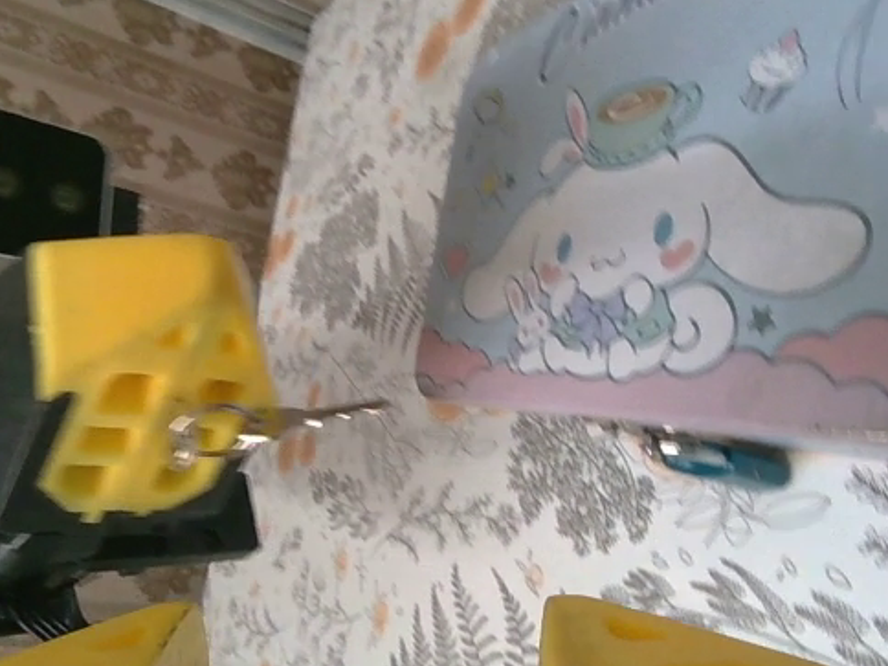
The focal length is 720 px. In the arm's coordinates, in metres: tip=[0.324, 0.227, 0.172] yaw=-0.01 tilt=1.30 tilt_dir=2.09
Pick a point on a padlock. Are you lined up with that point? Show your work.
Padlock: at (718, 455)
Spot straight below the gripper: right of the image
Offset right in the image: about -0.027 m
Offset up in the image: about 0.060 m
Image right, in the arm's axes = (cos(yaw), sin(yaw)) = (cos(-0.01), sin(-0.01)) = (1.000, -0.010)
Image up, in the arm's axes = (-sin(yaw), cos(yaw)) = (0.010, 1.000)
Move = offset right * image right + offset up * image up = -0.027 * (1.000, -0.010) + 0.060 * (0.010, 1.000) = (-0.026, 0.060) m
Target = tip + move = (0.324, 0.227) + (-0.026, 0.060) = (0.298, 0.287) m
Distance to move = sqrt((-0.026)^2 + 0.060^2) = 0.065 m
Lined up (within 0.02 m)? 0.065 >= 0.02, so no
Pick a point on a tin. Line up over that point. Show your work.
Tin: at (690, 195)
Spot straight below the gripper: right of the image
Offset right in the image: about 0.015 m (measured in the arm's xy plane; from this camera angle, the point appears left of the landing spot)
Offset up in the image: about 0.099 m
Image right, in the arm's axes = (cos(yaw), sin(yaw)) = (cos(-0.01), sin(-0.01)) = (1.000, -0.010)
Image up, in the arm's axes = (-sin(yaw), cos(yaw)) = (0.010, 1.000)
Move = offset right * image right + offset up * image up = 0.015 * (1.000, -0.010) + 0.099 * (0.010, 1.000) = (0.016, 0.099) m
Target = tip + move = (0.324, 0.227) + (0.016, 0.099) = (0.340, 0.326) m
Distance to move = sqrt(0.016^2 + 0.099^2) = 0.100 m
Already lined up (within 0.02 m)? 0.100 >= 0.02, so no
